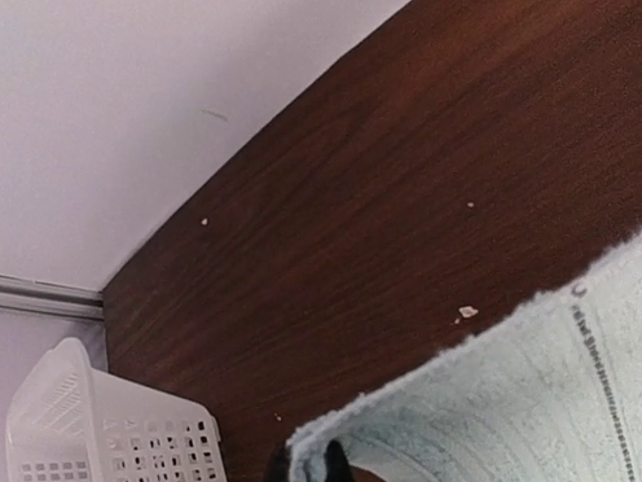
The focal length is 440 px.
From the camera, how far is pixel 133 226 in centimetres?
37.0

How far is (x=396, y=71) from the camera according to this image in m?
0.232

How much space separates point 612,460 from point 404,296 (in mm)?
120

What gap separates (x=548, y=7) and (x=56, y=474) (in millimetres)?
517

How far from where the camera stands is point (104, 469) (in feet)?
0.545

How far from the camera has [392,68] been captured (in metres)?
0.234

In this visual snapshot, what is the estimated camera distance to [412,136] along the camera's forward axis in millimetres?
218

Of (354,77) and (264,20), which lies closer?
(264,20)

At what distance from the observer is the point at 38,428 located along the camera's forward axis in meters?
0.314

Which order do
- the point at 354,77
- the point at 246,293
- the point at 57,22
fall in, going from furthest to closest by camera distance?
the point at 246,293, the point at 354,77, the point at 57,22

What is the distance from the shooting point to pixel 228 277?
0.293m

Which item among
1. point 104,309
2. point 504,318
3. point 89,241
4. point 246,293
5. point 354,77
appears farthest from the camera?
point 104,309

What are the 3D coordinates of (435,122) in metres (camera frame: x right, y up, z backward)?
(0.058, 0.060, -0.210)

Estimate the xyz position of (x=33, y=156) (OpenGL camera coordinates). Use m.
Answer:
(-0.211, 0.062, -0.268)

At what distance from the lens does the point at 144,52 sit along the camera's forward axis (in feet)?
0.747

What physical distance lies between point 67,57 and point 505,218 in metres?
0.252

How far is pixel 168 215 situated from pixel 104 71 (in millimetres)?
158

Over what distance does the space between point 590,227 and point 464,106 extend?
0.086m

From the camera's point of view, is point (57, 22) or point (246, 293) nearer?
point (57, 22)

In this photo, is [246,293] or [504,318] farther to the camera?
[246,293]

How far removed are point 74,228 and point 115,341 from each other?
4.75 inches

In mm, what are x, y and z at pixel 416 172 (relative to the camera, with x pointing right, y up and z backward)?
(48, 34, -212)

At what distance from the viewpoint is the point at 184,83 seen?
25.6 centimetres
